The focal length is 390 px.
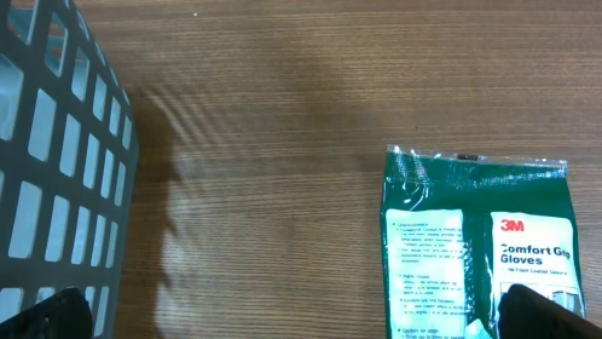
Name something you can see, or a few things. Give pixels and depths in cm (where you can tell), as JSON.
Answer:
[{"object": "dark grid-walled basket", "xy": [6, 133]}, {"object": "glove pack", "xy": [476, 268], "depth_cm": 26.1}]

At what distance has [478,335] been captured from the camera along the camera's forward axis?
248mm

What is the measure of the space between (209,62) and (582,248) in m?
0.31

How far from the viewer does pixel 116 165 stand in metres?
0.23

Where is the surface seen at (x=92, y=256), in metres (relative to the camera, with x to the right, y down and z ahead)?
(-0.108, 0.045, 0.200)

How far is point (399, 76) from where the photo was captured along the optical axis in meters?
0.32

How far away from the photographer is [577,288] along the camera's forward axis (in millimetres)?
258

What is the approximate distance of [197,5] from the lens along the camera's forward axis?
0.34 m

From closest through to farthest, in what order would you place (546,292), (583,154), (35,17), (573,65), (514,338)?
1. (514,338)
2. (35,17)
3. (546,292)
4. (583,154)
5. (573,65)

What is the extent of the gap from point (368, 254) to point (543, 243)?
0.12 metres

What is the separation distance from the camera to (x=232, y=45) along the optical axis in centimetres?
32.6

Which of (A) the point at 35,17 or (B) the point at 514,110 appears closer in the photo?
(A) the point at 35,17

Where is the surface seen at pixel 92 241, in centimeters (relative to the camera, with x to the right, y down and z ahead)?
(-10.7, 3.7, 19.9)

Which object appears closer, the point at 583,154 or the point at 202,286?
the point at 202,286

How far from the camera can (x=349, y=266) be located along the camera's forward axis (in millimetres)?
275

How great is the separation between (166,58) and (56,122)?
0.575ft

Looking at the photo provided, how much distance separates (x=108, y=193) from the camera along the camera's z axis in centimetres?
22.2

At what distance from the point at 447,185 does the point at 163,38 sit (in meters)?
0.26
